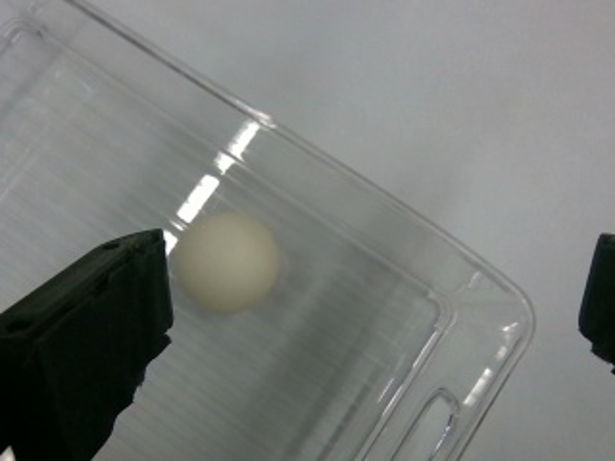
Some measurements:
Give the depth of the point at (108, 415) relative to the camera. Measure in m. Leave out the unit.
0.073

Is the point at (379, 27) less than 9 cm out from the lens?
no

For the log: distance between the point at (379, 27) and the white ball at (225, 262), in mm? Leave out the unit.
137

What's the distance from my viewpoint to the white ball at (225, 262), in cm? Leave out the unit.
19.2

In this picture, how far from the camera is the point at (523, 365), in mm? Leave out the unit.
182

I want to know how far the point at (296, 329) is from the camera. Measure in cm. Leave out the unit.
18.7

